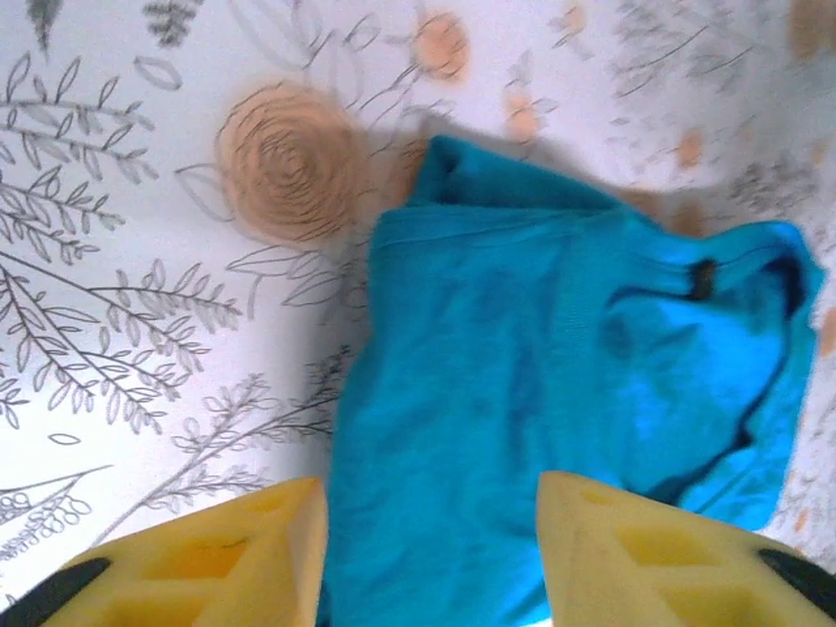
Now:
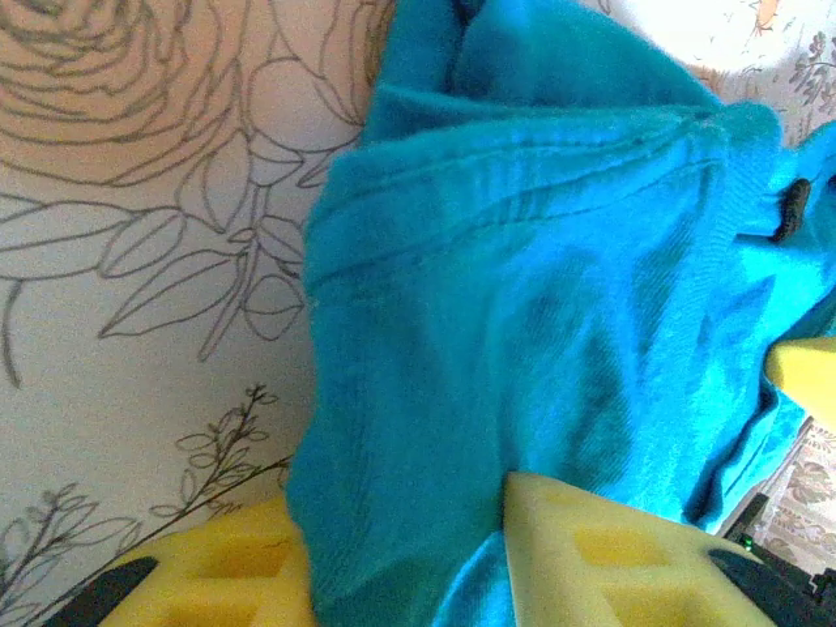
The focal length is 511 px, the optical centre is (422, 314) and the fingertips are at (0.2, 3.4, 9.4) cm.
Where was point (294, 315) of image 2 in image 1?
[366, 310]
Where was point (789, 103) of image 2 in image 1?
[739, 211]
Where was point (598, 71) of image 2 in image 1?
[525, 192]
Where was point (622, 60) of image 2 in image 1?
[542, 187]
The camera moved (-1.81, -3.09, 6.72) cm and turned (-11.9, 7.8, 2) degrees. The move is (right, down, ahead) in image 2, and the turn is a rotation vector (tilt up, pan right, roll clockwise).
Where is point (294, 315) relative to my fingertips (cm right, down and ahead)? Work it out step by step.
Match in image 1: (366, 310)
Lens distortion: small
Corrected for the turn = (366, 310) rotated by (11.9, -7.8, -2) degrees = (290, 204)
Parallax in y = 204 - 315 = -111 px
Pixels from centre = 204 - 314 = -110 px
Depth = (focal length * move down - pixels from centre * move ahead) / parallax = (511 * (-3.09) - (-110) * 6.72) / (-111) = (-1578.99 - (-739.2)) / (-111) = -839.79 / (-111) = 7.6 cm
Right of the camera = (x - centre x) * depth / focal length = (294 - 422) * 7.6 / 511 = -1.9 cm
Down from the camera = (y - centre y) * depth / focal length = (315 - 314) * 7.6 / 511 = 0.0 cm
From the fingertips = (right, down, depth) - fingertips = (-1.9, 0.0, 7.6) - (0.2, 3.4, 9.4) = (-2.1, -3.4, -1.8) cm
Would the fingertips close on that exact spot? no
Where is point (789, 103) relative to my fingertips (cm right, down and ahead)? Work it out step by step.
Match in image 1: (739, 211)
Lens distortion: small
Corrected for the turn = (739, 211) rotated by (11.9, -7.8, -2) degrees = (661, 96)
Parallax in x = 661 - 789 = -128 px
Pixels from centre = 661 - 422 = 239 px
Depth = (focal length * move right - pixels from centre * move ahead) / parallax = (511 * (-1.81) - 239 * 6.72) / (-128) = (-924.91 - 1606.08) / (-128) = -2530.99 / (-128) = 19.8 cm
Right of the camera ~ 14.4 cm
Down from the camera ~ -8.3 cm
From the fingertips = (right, down, depth) - fingertips = (14.4, -8.3, 19.8) - (0.2, 3.4, 9.4) = (14.2, -11.7, 10.4) cm
Would the fingertips close on that exact spot? no
